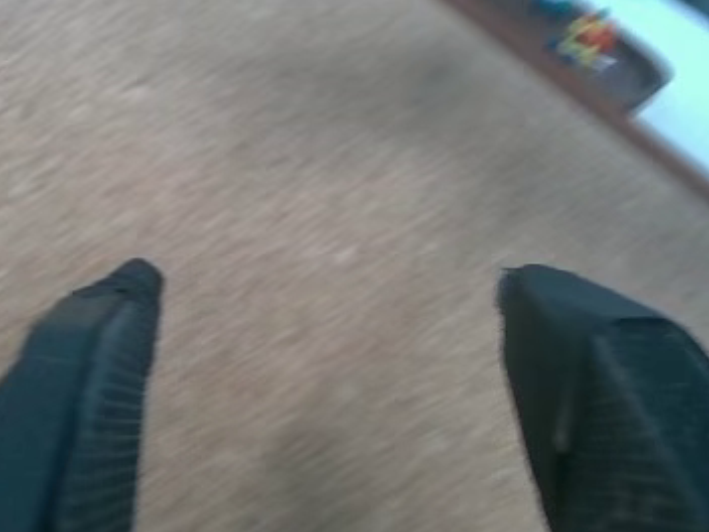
Guess how far the point at 361,178 is from the lens. 192 mm.
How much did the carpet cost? The photo can't tell.
Guess how far the point at 571,37 is from the lens. 331 mm.
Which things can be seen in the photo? Carpet, two gripper fingers, brown-edged white surface, small colourful items
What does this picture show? A blurry view down past two dark gripper fingers to a beige-brown carpet, with part of a brown-edged white surface and some small colourful items in the top right corner.
